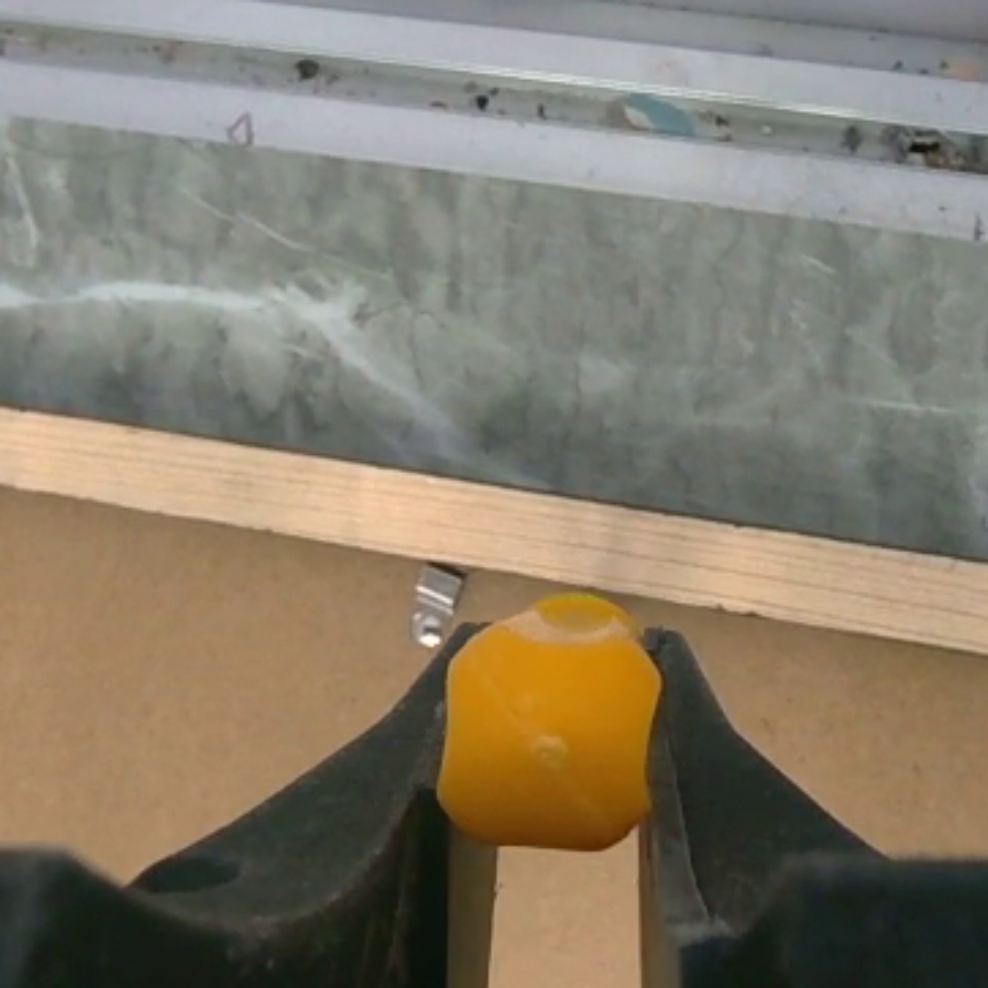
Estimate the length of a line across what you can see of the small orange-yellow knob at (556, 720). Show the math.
Actual size ≈ 1.7 cm
Opposite edges: (449, 711), (651, 729)
Size in the image = √((651 - 449)² + (729 - 711)²) = 203 px
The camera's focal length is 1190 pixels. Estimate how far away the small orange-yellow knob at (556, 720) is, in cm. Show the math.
Distance = focal length · actual size / size in the image = 1190 · 1.7 / 203 = 10.0 cm
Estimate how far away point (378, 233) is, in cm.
23.4
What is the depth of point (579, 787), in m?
0.094
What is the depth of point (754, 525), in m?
0.207
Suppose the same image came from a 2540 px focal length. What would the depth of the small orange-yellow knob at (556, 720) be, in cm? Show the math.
Distance = focal length · actual size / size in the image = 2540 · 1.7 / 203 = 21.3 cm
